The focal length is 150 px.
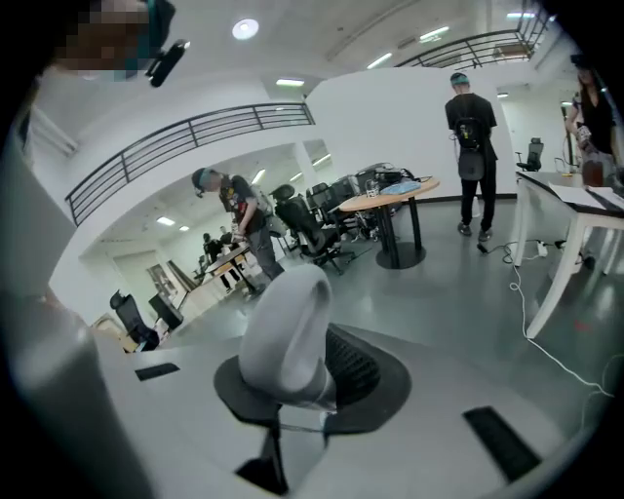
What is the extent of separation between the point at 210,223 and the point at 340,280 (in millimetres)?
6265

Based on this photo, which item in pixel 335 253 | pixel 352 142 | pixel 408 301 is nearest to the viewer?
pixel 408 301

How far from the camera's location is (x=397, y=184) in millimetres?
1072

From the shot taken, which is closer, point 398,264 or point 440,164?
point 398,264

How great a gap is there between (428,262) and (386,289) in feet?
1.855

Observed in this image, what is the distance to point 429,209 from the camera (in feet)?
8.019

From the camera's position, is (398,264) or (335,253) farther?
(335,253)

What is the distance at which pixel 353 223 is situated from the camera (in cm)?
293.6

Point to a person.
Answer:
(470,127)

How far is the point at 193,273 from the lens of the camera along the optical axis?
17.148 feet

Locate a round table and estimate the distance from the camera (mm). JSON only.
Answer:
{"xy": [391, 200], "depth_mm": 999}

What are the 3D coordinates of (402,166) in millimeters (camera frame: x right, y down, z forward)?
(1984, -1876, 2748)

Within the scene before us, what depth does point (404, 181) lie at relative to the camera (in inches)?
43.95

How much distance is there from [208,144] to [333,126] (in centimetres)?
328.7

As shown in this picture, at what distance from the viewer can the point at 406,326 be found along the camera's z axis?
0.877 metres

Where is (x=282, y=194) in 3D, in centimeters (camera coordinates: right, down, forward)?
(-33.2, -58.4, 148.1)

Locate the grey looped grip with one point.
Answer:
[282, 337]

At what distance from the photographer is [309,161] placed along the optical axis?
3868mm

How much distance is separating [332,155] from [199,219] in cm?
576.8

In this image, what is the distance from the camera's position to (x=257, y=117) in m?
2.905
